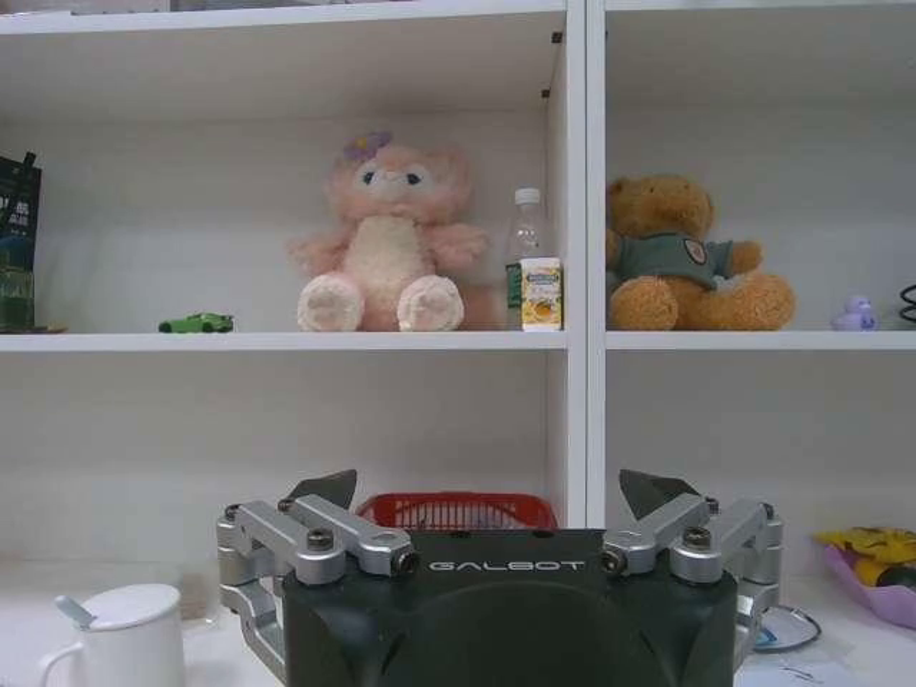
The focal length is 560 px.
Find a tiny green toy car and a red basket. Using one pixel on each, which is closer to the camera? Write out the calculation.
Tiny green toy car: pixel (195, 324), depth ~ 63.7 cm
Red basket: pixel (455, 510), depth ~ 81.2 cm
Compare the depths: 63.7 < 81.2
Closer to the camera: tiny green toy car
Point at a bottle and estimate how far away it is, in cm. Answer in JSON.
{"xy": [527, 229], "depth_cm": 69.1}
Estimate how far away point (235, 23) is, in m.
0.587
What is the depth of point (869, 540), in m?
0.715
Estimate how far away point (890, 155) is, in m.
0.786
